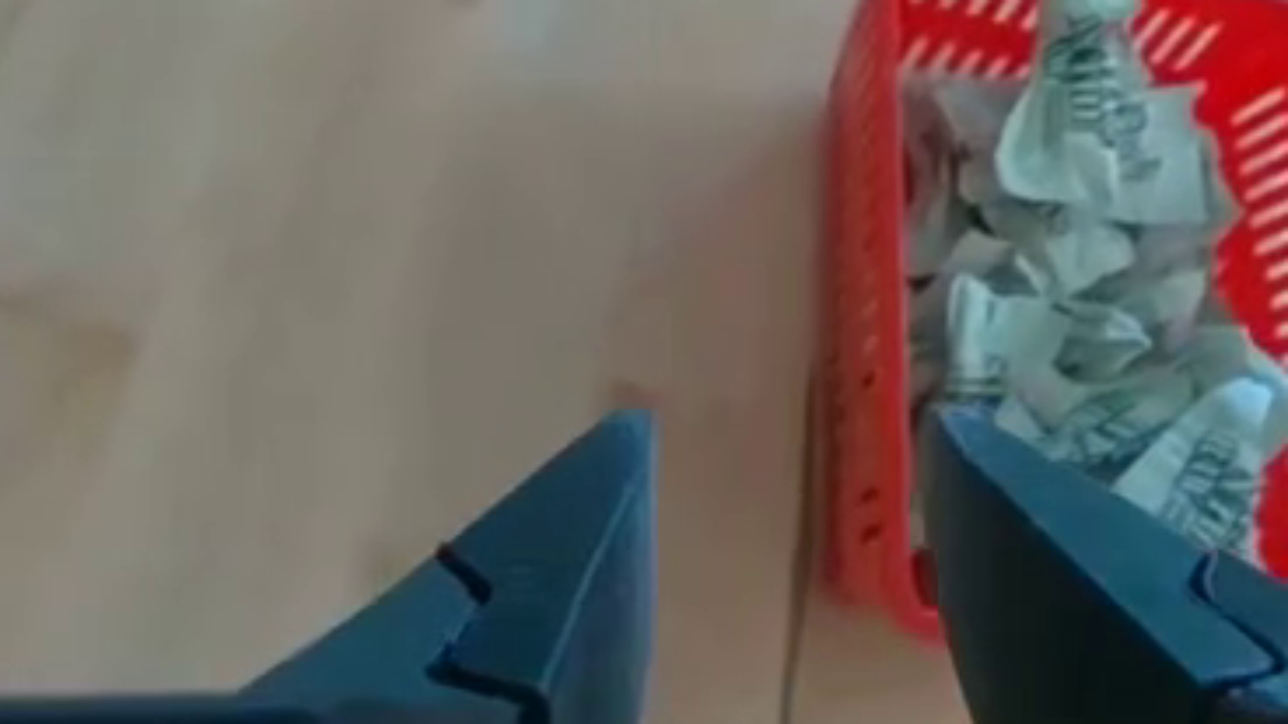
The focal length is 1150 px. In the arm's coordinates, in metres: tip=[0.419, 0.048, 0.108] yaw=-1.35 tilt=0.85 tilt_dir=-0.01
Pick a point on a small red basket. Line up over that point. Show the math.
Small red basket: at (1230, 36)
Going straight down, the gripper lands at: (608, 655)
Offset right in the picture: about 0.132 m
Offset up in the picture: about 0.135 m
Picture right, in the arm's axes = (cos(yaw), sin(yaw)) = (cos(-1.35), sin(-1.35)) = (0.219, -0.976)
Picture up, in the arm's axes = (-sin(yaw), cos(yaw)) = (0.976, 0.219)
Move = offset right * picture right + offset up * picture up = 0.132 * (0.219, -0.976) + 0.135 * (0.976, 0.219) = (0.161, -0.099) m
Goal = tip + move = (0.419, 0.048) + (0.161, -0.099) = (0.580, -0.051) m
Distance to move = sqrt(0.161^2 + (-0.099)^2) = 0.189 m
Lined up before moving (within 0.02 m)? 0.189 >= 0.02, so no
